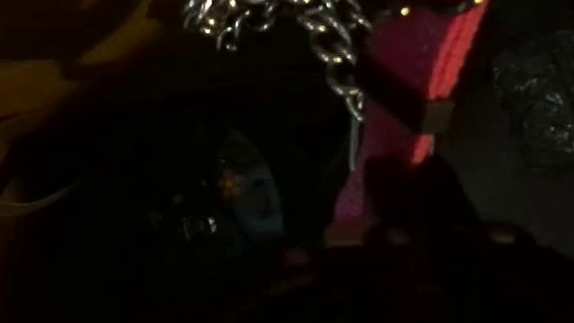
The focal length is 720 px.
* **distance camera to the spot at pixel (191, 218) (inches):** 15.1
* **depth at the crinkled dark packet at (557, 100) (inches):** 17.4
* **sensor-to-spot at pixel (134, 96) distance (inches):** 12.9
